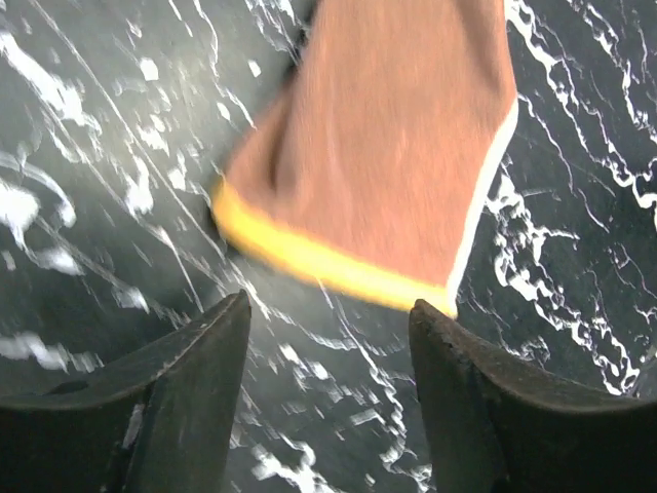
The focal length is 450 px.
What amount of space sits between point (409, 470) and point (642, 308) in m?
0.269

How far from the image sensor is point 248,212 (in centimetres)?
20.9

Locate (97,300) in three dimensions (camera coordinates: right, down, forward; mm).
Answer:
(-101, 24, 194)

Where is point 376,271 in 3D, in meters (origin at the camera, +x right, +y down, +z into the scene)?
(0.027, 0.014, 0.246)

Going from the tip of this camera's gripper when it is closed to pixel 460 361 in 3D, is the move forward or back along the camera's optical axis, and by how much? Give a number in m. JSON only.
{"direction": "back", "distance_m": 0.060}

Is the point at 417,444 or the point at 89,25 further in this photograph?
the point at 417,444

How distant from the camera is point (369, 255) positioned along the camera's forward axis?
242 millimetres

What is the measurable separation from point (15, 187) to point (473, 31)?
0.256 metres

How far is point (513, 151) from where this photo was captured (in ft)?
0.990

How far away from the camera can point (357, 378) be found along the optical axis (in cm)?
25.8

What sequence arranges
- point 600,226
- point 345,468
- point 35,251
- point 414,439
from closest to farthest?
point 35,251, point 345,468, point 414,439, point 600,226

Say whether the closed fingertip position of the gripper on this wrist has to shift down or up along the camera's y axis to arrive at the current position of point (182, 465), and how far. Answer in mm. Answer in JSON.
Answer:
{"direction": "down", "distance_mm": 23}

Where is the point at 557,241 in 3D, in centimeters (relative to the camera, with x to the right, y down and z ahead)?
(17.2, -0.3, 33.0)

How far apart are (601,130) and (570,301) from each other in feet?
0.446

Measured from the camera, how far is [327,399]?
25.0cm

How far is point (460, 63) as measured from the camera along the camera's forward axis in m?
0.267

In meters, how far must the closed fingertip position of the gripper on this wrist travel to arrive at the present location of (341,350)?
0.110

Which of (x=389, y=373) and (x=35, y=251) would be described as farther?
(x=389, y=373)

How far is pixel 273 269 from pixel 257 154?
0.059 metres

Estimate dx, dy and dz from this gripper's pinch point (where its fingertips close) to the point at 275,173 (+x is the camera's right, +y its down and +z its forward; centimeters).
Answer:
(-2.5, -5.6, 6.8)

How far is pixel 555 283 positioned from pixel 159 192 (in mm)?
286

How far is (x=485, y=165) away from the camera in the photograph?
283mm

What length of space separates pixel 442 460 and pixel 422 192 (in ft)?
0.607

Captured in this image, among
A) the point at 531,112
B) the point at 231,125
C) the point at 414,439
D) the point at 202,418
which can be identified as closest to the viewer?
the point at 202,418

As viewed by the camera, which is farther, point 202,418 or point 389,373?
point 389,373

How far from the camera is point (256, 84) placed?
21.8 cm

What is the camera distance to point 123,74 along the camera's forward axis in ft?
0.631
